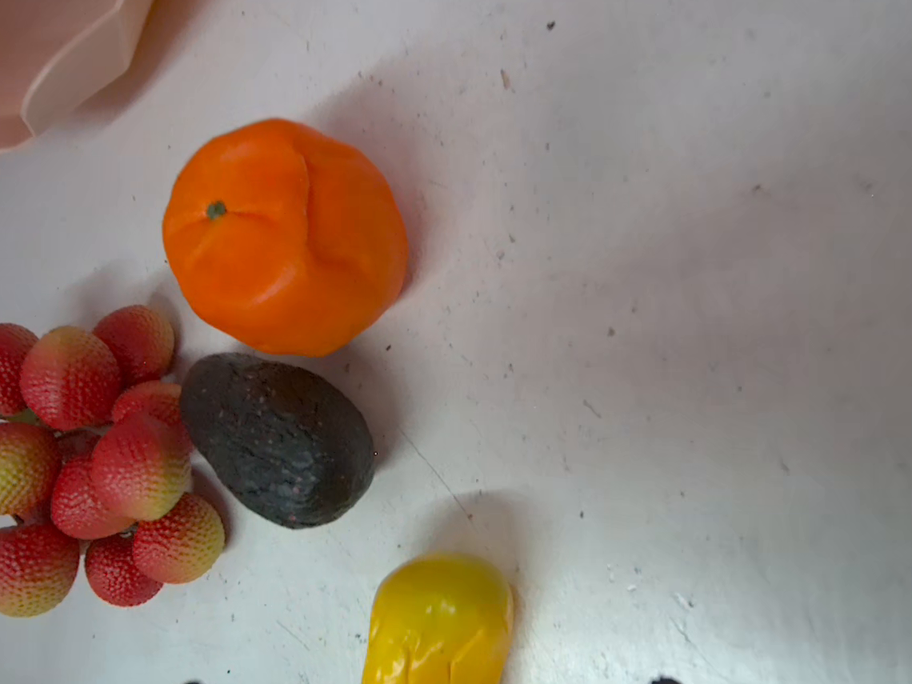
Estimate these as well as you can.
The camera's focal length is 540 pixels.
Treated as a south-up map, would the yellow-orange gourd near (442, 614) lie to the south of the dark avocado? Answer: no
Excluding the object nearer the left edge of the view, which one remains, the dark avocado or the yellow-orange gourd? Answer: the yellow-orange gourd
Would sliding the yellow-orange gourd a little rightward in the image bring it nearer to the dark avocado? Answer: no
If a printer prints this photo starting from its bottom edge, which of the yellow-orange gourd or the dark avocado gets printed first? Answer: the yellow-orange gourd
